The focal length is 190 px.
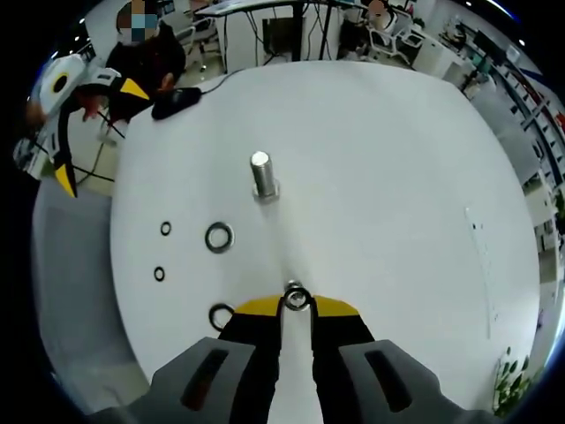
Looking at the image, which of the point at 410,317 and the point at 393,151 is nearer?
the point at 410,317

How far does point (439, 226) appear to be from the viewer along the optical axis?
203mm

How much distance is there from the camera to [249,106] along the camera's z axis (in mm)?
266

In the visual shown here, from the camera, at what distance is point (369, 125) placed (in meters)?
0.26

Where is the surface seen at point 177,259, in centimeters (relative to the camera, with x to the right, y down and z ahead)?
(-12.9, 5.0, 18.6)

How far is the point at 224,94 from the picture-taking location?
279mm

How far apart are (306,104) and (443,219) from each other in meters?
0.28

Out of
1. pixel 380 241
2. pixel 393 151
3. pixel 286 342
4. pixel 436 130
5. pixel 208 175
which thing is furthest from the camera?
pixel 436 130

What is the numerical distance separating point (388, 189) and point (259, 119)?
209 millimetres

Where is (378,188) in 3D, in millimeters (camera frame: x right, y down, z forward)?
(115, -36, 219)

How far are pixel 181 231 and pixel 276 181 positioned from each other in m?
0.13

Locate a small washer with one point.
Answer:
(297,298)

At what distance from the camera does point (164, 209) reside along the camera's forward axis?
206 millimetres

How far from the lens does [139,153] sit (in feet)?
0.79

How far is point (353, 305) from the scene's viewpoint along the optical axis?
174 millimetres

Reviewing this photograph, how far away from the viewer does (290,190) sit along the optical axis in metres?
0.21

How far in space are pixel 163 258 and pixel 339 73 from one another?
46.2 centimetres

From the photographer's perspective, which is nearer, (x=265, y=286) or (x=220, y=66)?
(x=265, y=286)
